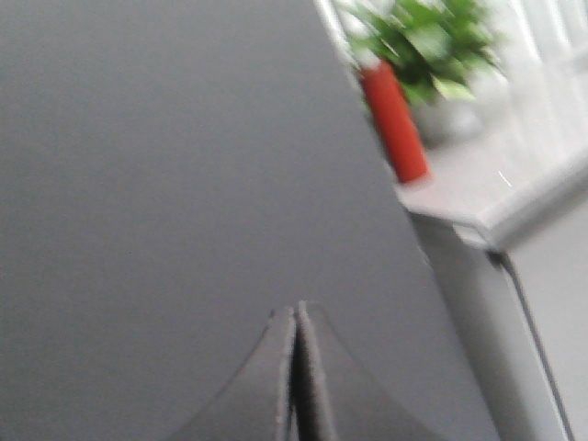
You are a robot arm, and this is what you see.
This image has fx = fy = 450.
> What's the range from the camera to the surface at (182,328) (mm)? Tell me briefly.
About 400 mm from the camera.
> Is it the surface at (280,324) or the surface at (308,399) that's farther from the camera? Tell me briefly.
That would be the surface at (280,324).
> how far the surface at (308,399) from the surface at (277,366)
(in mm) Tell me briefly.
Straight line: 8 mm.
